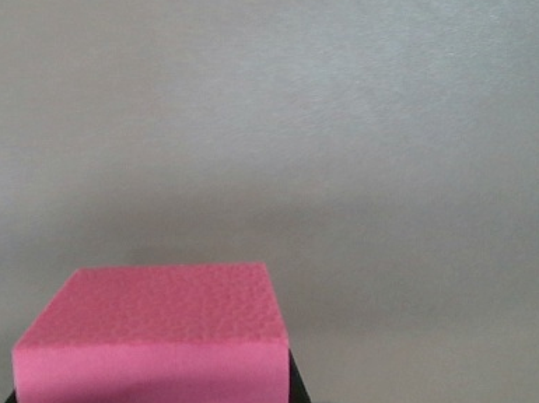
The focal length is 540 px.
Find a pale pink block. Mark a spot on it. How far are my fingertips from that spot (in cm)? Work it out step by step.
Where the fingertips would meet: at (166, 368), depth ≈ 16.4 cm
Pale pink block: at (150, 368), depth ≈ 11.4 cm
Forward = object depth − fingertip depth = 11.4 − 16.4 = -5.0 cm
Right of the fingertips ≈ 0.0 cm
Down from the fingertips ≈ -1.8 cm
Total distance = √(forward² + right² + down²) = √((-5.0)² + 0.0² + (-1.8)²) = 5.3 cm
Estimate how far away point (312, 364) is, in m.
0.25
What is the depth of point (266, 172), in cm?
24.7
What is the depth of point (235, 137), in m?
0.25
